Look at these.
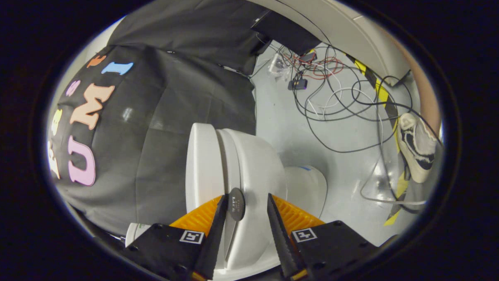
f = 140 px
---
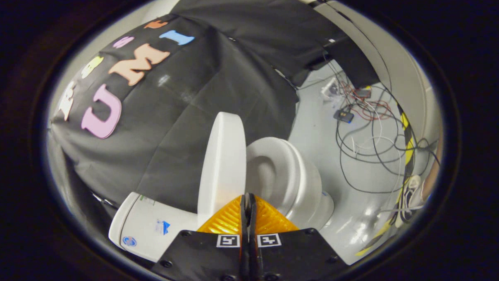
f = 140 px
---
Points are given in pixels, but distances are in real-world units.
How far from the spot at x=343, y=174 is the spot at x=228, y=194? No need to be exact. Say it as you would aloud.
Four hundred seventy-seven millimetres

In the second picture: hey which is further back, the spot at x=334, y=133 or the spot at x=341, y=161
The spot at x=334, y=133

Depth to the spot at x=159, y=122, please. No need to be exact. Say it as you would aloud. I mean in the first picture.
Five hundred ninety-one millimetres

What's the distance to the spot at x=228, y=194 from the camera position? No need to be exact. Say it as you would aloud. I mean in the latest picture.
One hundred twenty-nine millimetres

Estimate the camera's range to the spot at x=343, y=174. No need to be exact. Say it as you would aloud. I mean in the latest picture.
Four hundred six millimetres

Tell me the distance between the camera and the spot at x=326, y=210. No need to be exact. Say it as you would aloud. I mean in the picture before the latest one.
Three hundred twenty-six millimetres

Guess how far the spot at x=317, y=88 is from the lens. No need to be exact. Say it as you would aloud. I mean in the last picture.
Eight hundred sixty-seven millimetres

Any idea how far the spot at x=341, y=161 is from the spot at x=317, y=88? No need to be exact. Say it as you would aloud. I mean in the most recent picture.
Seven hundred ten millimetres

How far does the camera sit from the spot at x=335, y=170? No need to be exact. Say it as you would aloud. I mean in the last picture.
Four hundred fifty-nine millimetres

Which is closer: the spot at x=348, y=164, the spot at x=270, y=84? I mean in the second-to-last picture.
The spot at x=348, y=164

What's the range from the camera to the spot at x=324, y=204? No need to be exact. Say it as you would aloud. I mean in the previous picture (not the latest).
Three hundred thirty-nine millimetres

